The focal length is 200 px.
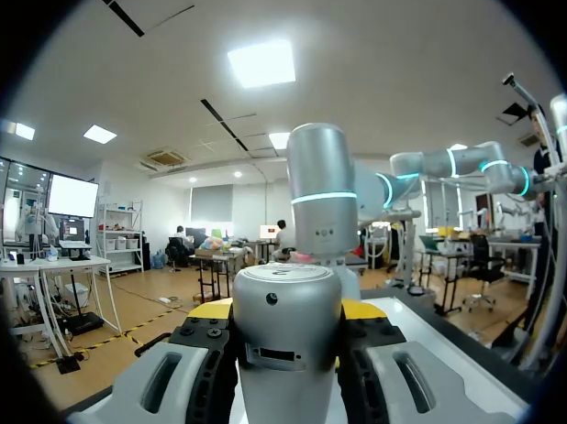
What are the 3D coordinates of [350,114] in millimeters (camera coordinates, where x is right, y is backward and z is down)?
(946, -2437, -1429)

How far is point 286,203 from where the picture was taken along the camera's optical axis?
195.33 inches

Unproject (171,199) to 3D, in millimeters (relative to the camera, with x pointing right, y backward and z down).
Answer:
(-3384, -5148, -405)

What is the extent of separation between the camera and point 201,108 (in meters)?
2.172

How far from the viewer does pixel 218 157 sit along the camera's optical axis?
3987 millimetres

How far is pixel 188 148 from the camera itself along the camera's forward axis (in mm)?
3338

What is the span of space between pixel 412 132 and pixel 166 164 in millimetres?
5147

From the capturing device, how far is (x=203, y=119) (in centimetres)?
244.5

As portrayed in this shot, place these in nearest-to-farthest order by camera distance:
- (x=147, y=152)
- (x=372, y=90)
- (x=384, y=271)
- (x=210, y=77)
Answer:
1. (x=210, y=77)
2. (x=372, y=90)
3. (x=147, y=152)
4. (x=384, y=271)

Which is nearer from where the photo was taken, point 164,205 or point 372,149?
point 372,149

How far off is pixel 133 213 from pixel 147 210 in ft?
1.532

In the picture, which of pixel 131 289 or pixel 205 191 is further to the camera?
pixel 205 191

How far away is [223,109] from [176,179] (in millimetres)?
3238

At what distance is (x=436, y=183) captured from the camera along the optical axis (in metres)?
3.828

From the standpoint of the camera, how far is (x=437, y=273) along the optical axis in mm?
2813

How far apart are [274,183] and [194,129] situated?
8.921ft

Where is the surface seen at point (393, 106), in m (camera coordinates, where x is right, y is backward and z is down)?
(1.495, -2.086, -1.480)

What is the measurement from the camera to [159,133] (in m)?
2.542

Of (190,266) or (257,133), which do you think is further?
(190,266)

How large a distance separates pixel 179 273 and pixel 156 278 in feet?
2.512

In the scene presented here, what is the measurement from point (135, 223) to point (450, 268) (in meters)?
6.894

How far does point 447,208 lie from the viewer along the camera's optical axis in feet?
11.774

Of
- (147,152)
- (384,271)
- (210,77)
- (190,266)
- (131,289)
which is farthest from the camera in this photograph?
(190,266)
